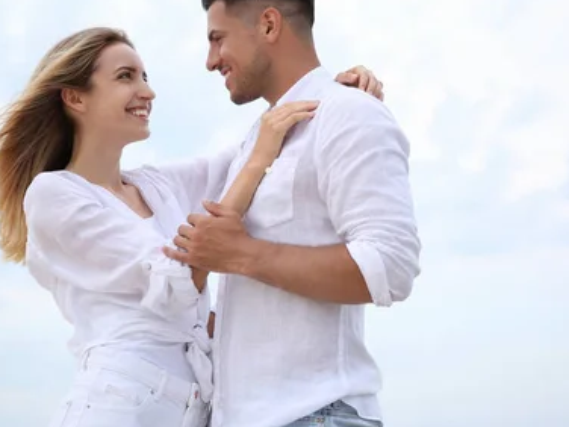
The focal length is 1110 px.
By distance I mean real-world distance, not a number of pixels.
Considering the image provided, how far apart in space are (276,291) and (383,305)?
0.28 meters

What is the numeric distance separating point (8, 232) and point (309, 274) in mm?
1464

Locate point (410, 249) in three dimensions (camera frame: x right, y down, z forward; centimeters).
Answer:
(31, 9, 272)

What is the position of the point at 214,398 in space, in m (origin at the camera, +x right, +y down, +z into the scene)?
(-0.19, 0.49, 2.93)

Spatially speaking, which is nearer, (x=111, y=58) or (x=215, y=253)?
(x=215, y=253)

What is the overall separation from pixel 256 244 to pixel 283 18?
0.75 meters

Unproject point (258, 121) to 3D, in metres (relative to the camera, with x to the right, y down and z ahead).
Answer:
(-0.08, -0.26, 3.20)

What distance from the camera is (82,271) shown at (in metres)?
3.21

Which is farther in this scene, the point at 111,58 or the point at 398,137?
the point at 111,58

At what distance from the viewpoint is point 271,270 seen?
8.95 ft

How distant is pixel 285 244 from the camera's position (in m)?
2.77

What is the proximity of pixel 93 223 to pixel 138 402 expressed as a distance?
0.55 m

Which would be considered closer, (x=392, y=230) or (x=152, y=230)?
(x=392, y=230)

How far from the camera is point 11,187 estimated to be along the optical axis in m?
3.71

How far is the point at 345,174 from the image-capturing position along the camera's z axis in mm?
2754

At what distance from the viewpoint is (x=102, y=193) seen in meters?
3.32

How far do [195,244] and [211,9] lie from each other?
79 cm

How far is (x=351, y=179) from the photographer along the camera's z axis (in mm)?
2748

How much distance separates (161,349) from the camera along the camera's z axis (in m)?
3.07

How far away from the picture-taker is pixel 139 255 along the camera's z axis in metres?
3.08

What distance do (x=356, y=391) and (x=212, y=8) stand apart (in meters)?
1.21
